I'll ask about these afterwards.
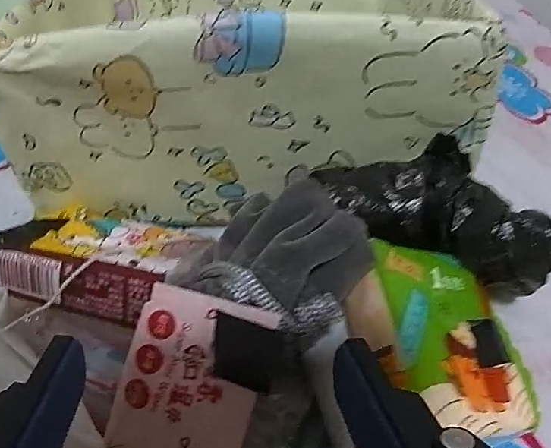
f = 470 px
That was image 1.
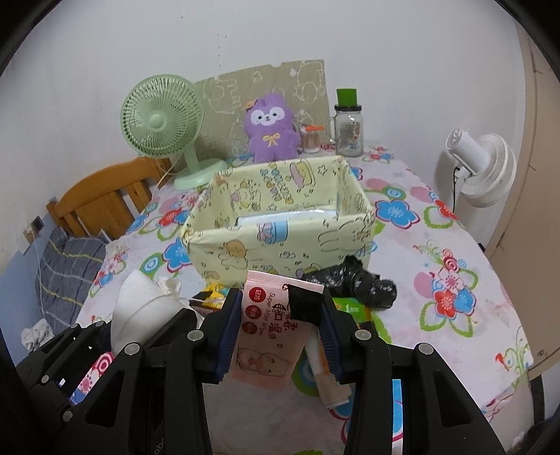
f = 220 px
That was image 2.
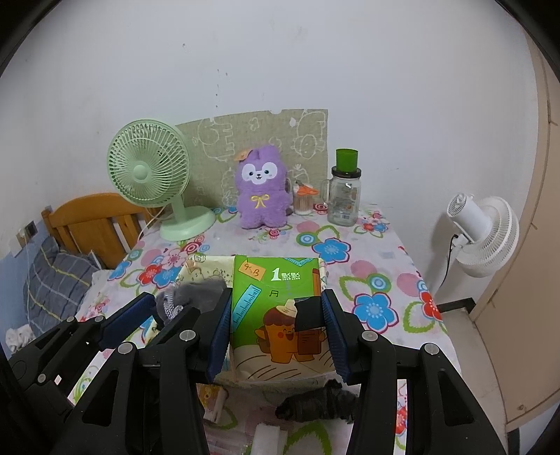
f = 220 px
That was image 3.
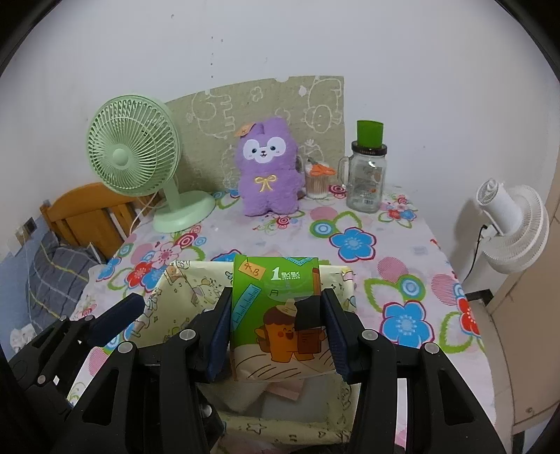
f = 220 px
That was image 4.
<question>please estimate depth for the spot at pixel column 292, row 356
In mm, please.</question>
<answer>88mm</answer>
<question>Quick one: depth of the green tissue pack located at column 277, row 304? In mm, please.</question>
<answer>104mm</answer>
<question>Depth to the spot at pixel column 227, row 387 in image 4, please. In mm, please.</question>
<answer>175mm</answer>
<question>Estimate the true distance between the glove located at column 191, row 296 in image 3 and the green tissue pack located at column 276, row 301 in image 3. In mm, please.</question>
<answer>61mm</answer>
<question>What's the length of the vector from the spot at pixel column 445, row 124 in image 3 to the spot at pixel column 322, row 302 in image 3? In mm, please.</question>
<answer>739mm</answer>
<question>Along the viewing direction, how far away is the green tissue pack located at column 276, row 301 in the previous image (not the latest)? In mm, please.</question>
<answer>105mm</answer>
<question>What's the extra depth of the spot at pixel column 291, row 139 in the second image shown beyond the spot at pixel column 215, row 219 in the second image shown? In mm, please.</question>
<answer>241mm</answer>
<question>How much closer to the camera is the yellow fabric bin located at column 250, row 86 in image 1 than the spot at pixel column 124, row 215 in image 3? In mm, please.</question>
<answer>521mm</answer>
